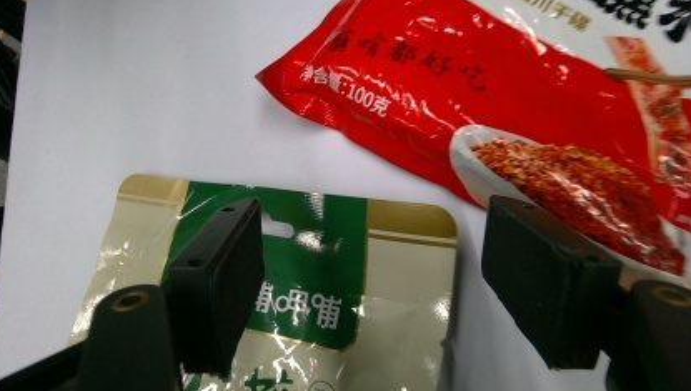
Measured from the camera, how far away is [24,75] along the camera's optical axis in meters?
0.17

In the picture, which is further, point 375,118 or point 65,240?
point 65,240

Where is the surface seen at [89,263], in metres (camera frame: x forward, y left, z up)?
(0.141, 0.101, -0.027)

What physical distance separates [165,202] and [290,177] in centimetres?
5.1

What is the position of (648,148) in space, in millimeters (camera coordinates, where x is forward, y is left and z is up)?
(101, -85, 13)

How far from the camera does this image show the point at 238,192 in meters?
0.13

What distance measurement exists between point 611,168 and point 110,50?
0.20m

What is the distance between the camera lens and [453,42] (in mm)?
117

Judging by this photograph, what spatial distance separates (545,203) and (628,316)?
4.4cm

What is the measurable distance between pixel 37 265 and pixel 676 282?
0.22 meters

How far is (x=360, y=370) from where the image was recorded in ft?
0.36

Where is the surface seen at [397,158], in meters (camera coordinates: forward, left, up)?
(0.123, -0.017, 0.012)

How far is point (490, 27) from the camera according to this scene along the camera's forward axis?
0.389 feet

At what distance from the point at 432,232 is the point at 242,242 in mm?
56

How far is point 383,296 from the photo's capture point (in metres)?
0.11

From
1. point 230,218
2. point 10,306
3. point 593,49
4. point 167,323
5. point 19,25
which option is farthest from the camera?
point 19,25

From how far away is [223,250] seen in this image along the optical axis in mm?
71

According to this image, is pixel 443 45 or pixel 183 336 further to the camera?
pixel 443 45

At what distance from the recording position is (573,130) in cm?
10.4

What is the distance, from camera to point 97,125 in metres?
0.16

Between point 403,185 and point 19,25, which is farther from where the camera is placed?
point 19,25

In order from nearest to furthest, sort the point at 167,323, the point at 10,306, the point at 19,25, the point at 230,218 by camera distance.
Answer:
the point at 167,323
the point at 230,218
the point at 10,306
the point at 19,25

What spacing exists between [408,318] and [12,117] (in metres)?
0.21
